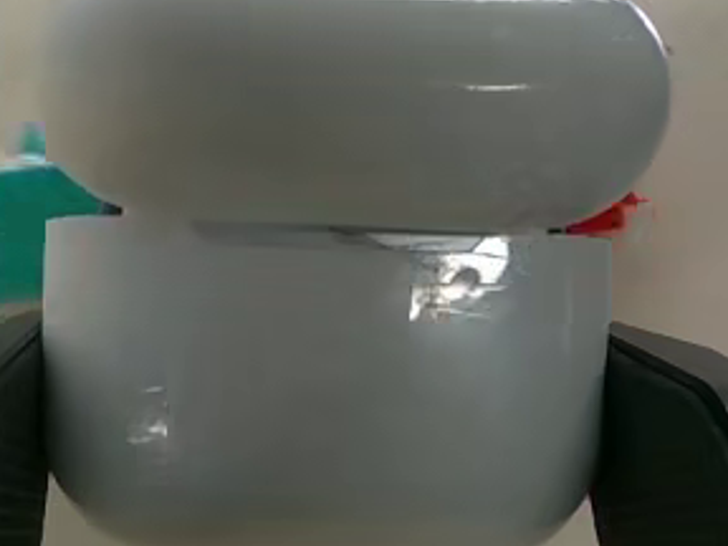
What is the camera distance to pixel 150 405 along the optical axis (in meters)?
0.083

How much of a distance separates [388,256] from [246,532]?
0.086 ft

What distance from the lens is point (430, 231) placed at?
8.5 cm

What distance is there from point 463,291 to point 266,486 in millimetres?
23

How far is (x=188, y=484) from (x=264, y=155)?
0.093 ft

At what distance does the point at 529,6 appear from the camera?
82mm

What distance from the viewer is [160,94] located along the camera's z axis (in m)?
0.076

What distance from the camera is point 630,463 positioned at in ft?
0.289

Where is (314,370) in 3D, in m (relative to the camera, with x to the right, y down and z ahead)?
(-0.004, 0.008, 0.084)

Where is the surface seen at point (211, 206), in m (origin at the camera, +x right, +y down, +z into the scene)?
(-0.013, -0.005, 0.080)

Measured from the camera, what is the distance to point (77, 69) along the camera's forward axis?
77 mm

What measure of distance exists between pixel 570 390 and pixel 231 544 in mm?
32

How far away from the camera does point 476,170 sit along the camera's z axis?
0.265ft

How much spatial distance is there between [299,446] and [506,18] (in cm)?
3.9

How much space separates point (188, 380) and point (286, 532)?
0.050ft

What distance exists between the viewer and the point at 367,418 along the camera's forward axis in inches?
3.31

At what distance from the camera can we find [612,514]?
0.300ft

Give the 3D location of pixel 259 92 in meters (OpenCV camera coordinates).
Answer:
(-0.008, -0.014, 0.077)
